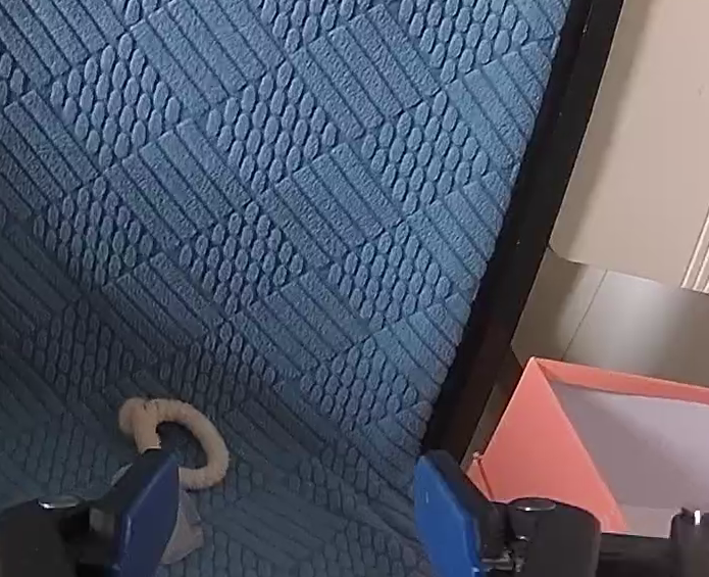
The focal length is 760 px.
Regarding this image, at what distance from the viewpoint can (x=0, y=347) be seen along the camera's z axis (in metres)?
0.441

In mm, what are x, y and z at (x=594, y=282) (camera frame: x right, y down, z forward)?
(392, -10, 1205)

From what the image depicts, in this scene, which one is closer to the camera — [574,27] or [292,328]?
[574,27]

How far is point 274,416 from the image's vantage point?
1.658ft

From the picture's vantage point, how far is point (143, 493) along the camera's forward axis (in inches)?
4.34

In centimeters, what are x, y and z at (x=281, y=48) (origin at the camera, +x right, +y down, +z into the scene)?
(-3.9, -13.2, 40.5)

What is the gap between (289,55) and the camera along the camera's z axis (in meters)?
0.407

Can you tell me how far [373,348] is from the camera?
48.9 cm

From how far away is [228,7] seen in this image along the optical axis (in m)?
0.390

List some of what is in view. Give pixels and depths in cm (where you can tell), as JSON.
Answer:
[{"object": "pink box", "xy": [656, 404], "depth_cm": 52.3}, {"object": "blue textured chair seat", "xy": [300, 548], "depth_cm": 43.6}, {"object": "cream fuzzy hair tie", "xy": [181, 440]}]

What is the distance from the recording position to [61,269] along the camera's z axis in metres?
0.436

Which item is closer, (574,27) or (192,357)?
(574,27)

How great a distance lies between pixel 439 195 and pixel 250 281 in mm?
125

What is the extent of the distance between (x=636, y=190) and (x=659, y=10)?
12.0 cm

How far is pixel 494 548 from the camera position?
0.337 ft

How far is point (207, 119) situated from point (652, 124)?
0.282m

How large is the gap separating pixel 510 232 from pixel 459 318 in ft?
0.206
